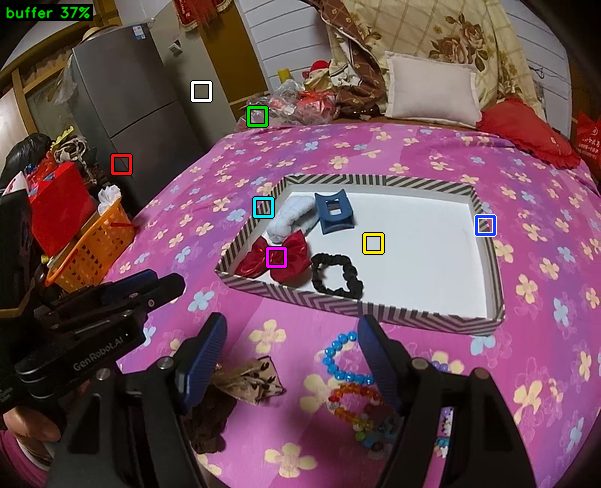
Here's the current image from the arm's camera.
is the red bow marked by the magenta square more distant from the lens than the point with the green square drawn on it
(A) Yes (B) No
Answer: B
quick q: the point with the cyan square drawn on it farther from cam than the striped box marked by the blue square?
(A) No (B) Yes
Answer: B
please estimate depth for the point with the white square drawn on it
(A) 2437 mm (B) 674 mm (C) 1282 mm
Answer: C
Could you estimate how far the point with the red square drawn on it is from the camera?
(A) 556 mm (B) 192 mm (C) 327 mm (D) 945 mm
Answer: D
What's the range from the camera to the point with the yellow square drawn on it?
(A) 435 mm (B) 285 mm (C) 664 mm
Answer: B
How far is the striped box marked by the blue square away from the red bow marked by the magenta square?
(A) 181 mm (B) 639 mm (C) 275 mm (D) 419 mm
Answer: C
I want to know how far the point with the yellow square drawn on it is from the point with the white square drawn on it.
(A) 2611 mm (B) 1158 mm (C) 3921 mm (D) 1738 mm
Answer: D
